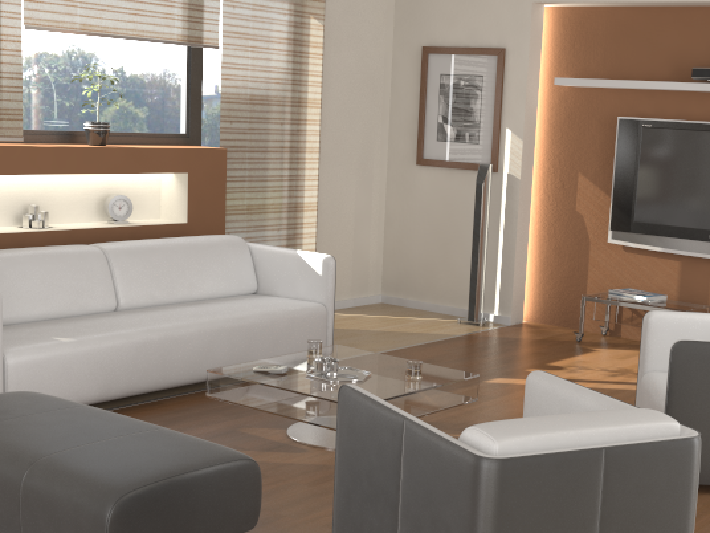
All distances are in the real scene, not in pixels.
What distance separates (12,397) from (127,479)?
3.67 ft

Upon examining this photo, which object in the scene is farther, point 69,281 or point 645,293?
point 645,293

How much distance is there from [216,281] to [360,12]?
280cm

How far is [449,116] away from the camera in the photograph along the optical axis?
8.80m

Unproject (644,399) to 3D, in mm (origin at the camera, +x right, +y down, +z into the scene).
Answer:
(1318, 606, 5244)

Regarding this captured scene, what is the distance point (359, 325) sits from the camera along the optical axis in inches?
327

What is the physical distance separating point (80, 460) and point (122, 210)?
12.0ft

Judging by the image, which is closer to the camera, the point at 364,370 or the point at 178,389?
the point at 364,370

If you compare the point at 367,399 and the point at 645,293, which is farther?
the point at 645,293

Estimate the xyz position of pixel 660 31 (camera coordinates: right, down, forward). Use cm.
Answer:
(208, -160, 794)

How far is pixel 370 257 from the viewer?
9202mm

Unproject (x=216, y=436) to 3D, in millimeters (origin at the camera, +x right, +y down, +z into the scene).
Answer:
(-629, 780, 5420)

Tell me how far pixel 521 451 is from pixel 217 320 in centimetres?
342

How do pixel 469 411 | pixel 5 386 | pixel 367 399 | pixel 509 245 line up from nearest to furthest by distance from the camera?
pixel 367 399
pixel 5 386
pixel 469 411
pixel 509 245

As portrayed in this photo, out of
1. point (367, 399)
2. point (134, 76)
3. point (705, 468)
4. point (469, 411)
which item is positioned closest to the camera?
point (367, 399)

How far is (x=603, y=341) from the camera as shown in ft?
26.6

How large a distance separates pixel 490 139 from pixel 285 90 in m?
1.53

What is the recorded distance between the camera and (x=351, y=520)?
3.66m

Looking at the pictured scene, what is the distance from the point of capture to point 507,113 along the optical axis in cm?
848

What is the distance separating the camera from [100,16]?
23.0 feet

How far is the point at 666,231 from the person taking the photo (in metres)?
7.90

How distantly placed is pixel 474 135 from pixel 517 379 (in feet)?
8.10

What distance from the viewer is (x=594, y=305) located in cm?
841
